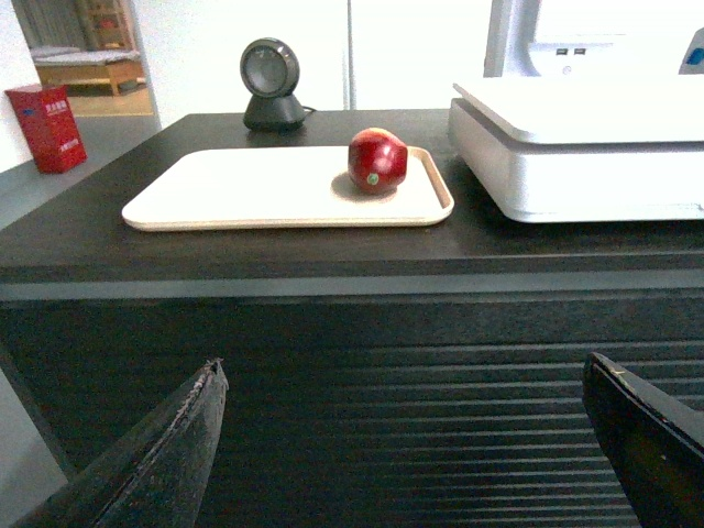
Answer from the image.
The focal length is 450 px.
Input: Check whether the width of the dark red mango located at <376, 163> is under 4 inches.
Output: Yes.
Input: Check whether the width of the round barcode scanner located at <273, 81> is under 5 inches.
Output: Yes.
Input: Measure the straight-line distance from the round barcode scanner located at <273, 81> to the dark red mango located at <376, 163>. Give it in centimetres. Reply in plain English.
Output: The estimated distance from the dark red mango located at <376, 163> to the round barcode scanner located at <273, 81> is 36.5 centimetres.
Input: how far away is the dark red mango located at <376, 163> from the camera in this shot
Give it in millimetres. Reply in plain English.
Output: From where the picture was taken, the dark red mango located at <376, 163> is about 422 millimetres away.
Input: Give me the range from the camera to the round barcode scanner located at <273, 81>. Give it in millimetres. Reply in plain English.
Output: In camera coordinates, the round barcode scanner located at <273, 81> has a depth of 689 millimetres.
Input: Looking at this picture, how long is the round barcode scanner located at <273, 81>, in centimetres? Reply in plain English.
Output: In real life, the round barcode scanner located at <273, 81> is about 13.3 centimetres long.
